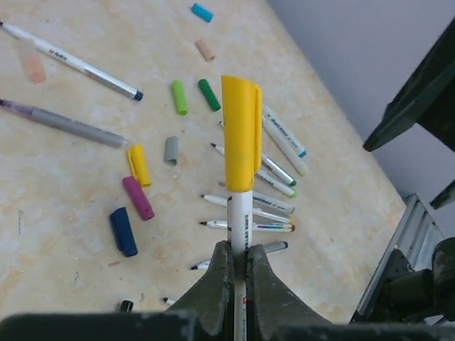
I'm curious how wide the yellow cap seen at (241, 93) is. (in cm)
roughly 1.4 centimeters

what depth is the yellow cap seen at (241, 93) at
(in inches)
roughly 4.7 inches

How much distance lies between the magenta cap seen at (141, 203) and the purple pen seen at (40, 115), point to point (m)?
roughly 0.108 meters

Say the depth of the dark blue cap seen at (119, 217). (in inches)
roughly 11.3 inches

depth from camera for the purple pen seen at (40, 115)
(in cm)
roughly 28.1 centimeters

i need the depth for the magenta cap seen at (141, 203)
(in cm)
roughly 30.7 centimeters

